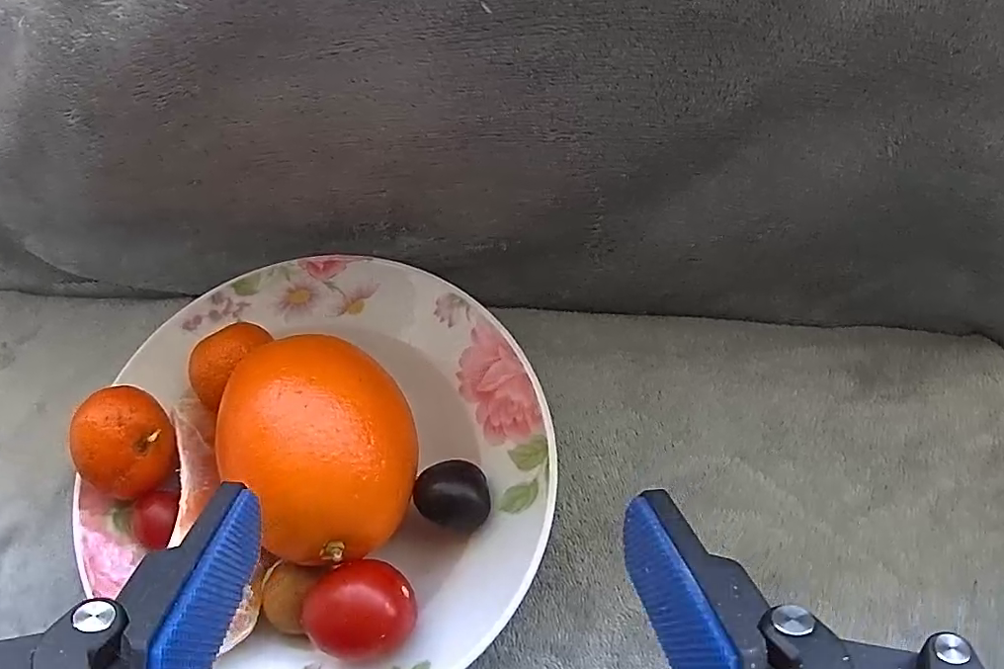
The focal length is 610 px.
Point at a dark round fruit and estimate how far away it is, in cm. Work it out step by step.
Pixel: (452, 493)
Endpoints: (420, 472), (488, 517)
Size in pixels = √((488 − 420)² + (517 − 472)²) = 82 px
True size ≈ 2.5 cm
Distance = focal length × true size ÷ size in pixels = 610 × 2.5 ÷ 82 = 18.6 cm
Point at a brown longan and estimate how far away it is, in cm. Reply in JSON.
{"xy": [287, 598], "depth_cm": 17.5}
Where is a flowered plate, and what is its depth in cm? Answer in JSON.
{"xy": [423, 357], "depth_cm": 22.6}
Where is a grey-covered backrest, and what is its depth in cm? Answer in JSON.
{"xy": [533, 59], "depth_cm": 15.5}
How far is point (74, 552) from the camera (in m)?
0.217
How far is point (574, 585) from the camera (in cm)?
18.7
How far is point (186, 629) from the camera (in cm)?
7.4
